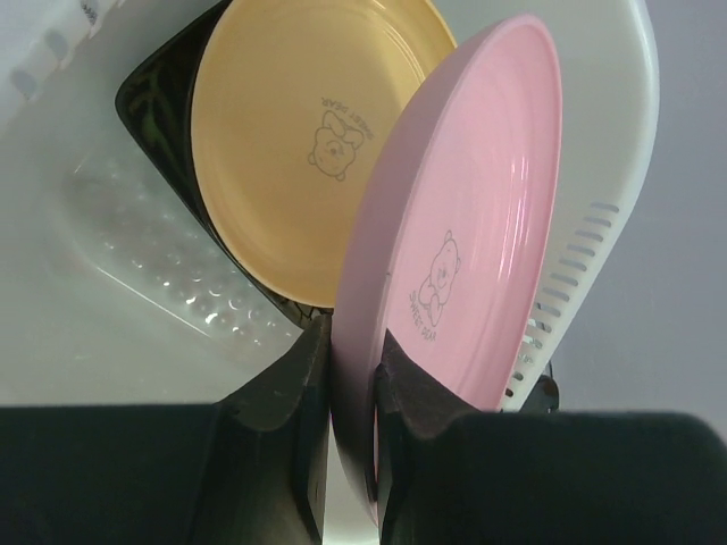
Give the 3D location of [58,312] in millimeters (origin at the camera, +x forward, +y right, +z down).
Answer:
(243, -163, 20)

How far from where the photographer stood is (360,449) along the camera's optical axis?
0.374ft

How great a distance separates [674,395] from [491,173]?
1.484 ft

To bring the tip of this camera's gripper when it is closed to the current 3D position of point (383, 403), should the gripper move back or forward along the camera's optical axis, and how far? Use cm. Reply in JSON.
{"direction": "back", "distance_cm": 6.7}

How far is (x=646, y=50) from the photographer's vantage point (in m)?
0.26

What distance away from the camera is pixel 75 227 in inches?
9.36

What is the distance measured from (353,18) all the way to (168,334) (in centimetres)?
22.1

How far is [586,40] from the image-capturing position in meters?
0.28

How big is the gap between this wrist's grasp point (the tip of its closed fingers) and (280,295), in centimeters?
14.7

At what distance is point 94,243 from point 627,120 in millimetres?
336

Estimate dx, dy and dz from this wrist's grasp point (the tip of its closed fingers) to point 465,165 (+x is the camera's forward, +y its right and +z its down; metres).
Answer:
(0.043, 0.049, -0.066)

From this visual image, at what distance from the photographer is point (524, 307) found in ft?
0.85

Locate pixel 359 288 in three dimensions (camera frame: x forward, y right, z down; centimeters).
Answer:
(11.1, 0.1, 0.3)

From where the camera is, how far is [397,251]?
10.3 cm

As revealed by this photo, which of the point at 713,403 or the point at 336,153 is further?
the point at 713,403

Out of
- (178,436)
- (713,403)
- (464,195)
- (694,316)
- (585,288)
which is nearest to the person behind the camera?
(178,436)

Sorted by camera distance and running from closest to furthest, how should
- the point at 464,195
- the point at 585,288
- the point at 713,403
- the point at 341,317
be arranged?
the point at 341,317, the point at 464,195, the point at 585,288, the point at 713,403

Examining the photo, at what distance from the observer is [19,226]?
0.22m

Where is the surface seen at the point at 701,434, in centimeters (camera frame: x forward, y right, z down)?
(3.3, 2.6, 1.2)

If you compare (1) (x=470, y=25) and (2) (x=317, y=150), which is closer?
(2) (x=317, y=150)

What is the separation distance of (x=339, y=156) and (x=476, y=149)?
0.10 meters

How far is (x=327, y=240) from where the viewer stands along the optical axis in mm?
280

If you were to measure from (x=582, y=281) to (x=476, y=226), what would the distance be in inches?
4.25

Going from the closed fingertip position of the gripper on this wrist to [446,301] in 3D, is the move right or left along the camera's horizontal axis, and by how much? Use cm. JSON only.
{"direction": "right", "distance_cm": 4.5}

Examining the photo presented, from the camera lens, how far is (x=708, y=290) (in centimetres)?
39.2

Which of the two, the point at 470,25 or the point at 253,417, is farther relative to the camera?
the point at 470,25

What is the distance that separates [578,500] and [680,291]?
0.48 metres
